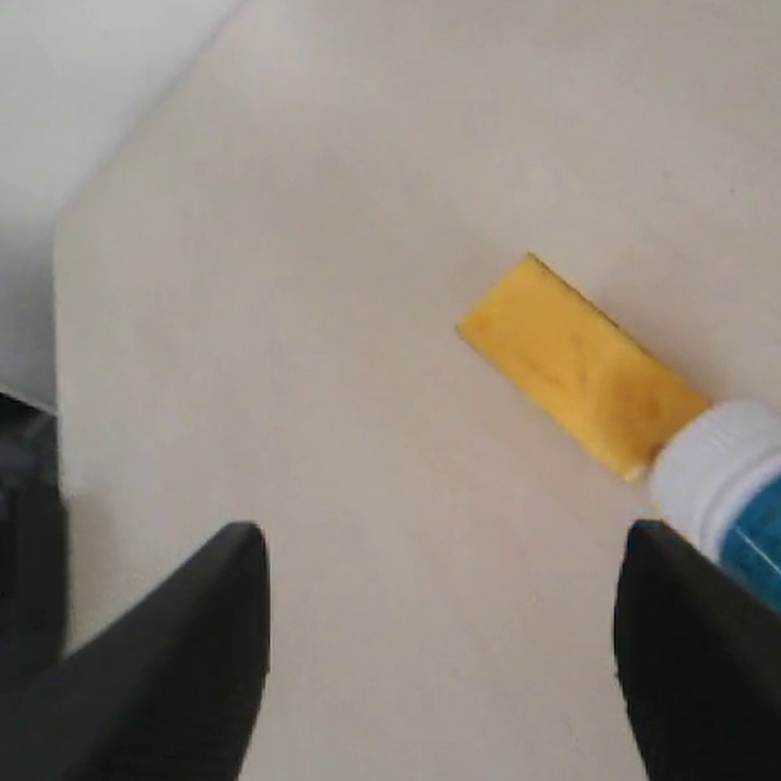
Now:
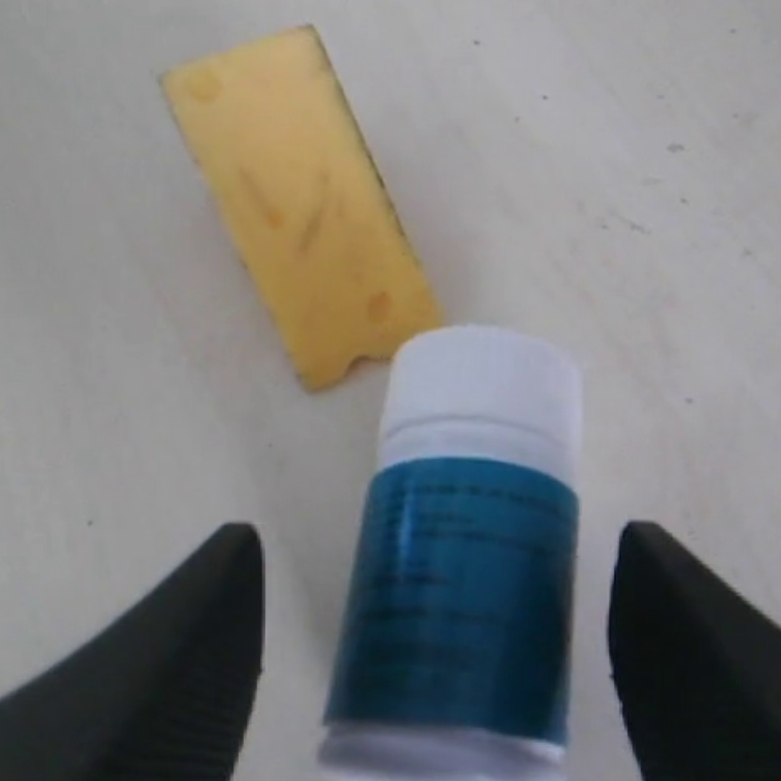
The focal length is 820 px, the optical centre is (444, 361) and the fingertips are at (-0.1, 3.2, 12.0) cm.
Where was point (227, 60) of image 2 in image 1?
[488, 301]
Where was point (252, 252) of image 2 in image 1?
[553, 408]
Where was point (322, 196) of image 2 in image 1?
[580, 352]
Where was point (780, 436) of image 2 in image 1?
out of view
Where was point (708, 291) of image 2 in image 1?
out of view
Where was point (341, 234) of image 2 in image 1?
[603, 371]
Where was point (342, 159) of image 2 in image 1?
[582, 322]
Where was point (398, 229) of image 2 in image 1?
[642, 351]
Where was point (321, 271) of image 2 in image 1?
[600, 401]
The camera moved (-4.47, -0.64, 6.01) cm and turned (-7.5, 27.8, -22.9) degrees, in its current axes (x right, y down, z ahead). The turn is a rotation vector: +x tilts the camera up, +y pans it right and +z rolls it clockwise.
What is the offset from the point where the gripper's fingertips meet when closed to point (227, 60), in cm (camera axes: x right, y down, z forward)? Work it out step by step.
Same point in image 1: (488, 301)
Lens distortion: small
Without the rotation = (488, 301) rotated by (7.5, -27.8, 22.9) degrees = (122, 121)
Parallax in x = 122 - 227 = -105 px
Pixels from centre = 122 - 444 = -322 px
Depth = (focal length · move right - pixels from centre · move ahead) / parallax = (820 · (-4.47) - (-322) · 6.01) / (-105) = (-3665.4 - (-1935.22)) / (-105) = -1730.18 / (-105) = 16.5 cm
Right of the camera = (x - centre x) · depth / focal length = (227 - 444) · 16.5 / 820 = -4.4 cm
Down from the camera = (y - centre y) · depth / focal length = (60 - 361) · 16.5 / 820 = -6.1 cm
Offset = (right, down, depth) - fingertips = (-4.4, -6.1, 16.5) - (-0.1, 3.2, 12.0) = (-4.3, -9.3, 4.5) cm
If I closed now, would that point be between the fingertips? no
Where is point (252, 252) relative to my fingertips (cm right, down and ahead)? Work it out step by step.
Same point in image 1: (553, 408)
Lens distortion: small
Without the rotation = (553, 408) rotated by (7.5, -27.8, 22.9) degrees = (146, 259)
Parallax in x = 146 - 252 = -106 px
Pixels from centre = 146 - 444 = -298 px
Depth = (focal length · move right - pixels from centre · move ahead) / parallax = (820 · (-4.47) - (-298) · 6.01) / (-106) = (-3665.4 - (-1790.98)) / (-106) = -1874.42 / (-106) = 17.7 cm
Right of the camera = (x - centre x) · depth / focal length = (252 - 444) · 17.7 / 820 = -4.1 cm
Down from the camera = (y - centre y) · depth / focal length = (252 - 361) · 17.7 / 820 = -2.4 cm
Offset = (right, down, depth) - fingertips = (-4.1, -2.4, 17.7) - (-0.1, 3.2, 12.0) = (-4.0, -5.6, 5.7) cm
If I closed now, would that point be between the fingertips? no
